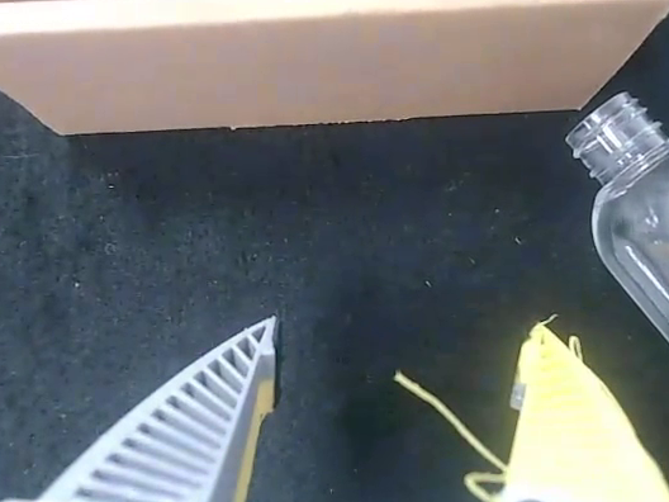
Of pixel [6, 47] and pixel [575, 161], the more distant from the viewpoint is pixel [575, 161].
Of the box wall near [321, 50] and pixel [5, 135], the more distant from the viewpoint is pixel [5, 135].
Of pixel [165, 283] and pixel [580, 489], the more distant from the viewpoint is pixel [165, 283].
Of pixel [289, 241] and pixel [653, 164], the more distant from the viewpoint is pixel [289, 241].
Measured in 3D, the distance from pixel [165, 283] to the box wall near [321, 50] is 0.077 metres.
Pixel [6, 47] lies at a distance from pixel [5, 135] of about 0.058 metres.
